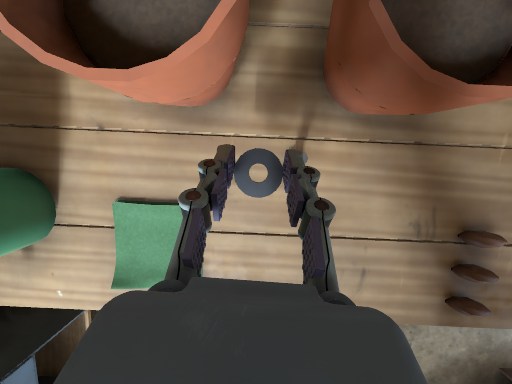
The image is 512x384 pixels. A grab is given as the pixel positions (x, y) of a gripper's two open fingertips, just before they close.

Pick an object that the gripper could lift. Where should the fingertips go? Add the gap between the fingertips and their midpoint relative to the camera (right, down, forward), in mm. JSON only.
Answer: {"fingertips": [[461, 317], [463, 288]], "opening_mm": 41, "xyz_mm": [268, 144, 245]}

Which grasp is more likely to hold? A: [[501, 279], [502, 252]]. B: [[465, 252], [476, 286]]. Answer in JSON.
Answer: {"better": "B", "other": "misses"}

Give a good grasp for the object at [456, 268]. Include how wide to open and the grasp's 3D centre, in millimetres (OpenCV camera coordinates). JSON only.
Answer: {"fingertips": [[468, 285], [469, 255]], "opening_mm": 41, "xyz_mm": [269, 100, 239]}

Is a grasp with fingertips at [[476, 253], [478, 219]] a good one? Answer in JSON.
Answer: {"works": true}

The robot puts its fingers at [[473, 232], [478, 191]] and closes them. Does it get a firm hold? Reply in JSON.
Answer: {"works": false, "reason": "finger_hits_object"}

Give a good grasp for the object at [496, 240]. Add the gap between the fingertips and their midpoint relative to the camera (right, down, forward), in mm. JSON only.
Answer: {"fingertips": [[476, 252], [477, 220]], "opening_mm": 41, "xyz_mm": [272, 55, 233]}

